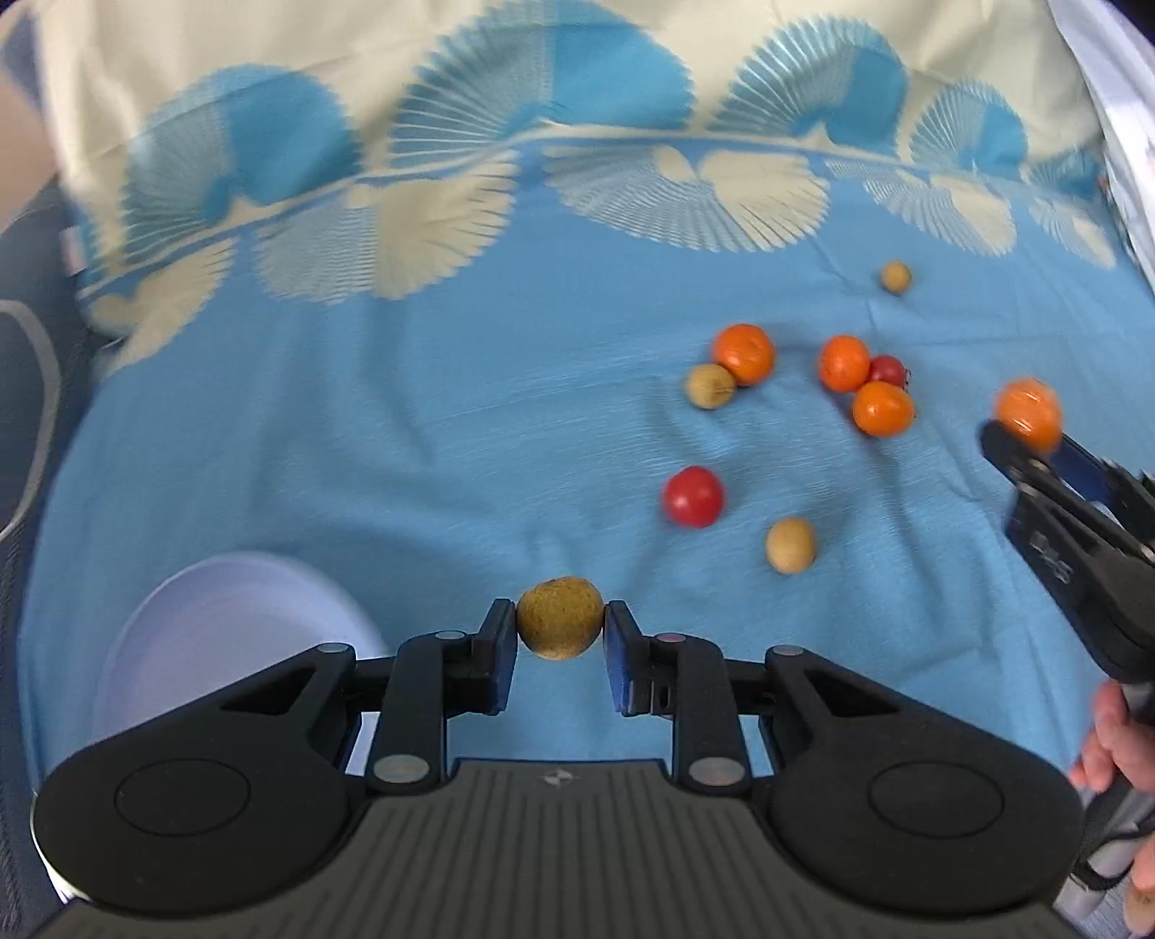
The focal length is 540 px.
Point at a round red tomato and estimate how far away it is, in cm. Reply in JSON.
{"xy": [691, 497], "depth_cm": 26.0}
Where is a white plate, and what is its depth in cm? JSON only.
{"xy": [222, 620], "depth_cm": 24.3}
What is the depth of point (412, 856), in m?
0.045
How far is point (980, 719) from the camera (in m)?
0.202
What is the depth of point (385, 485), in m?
0.292
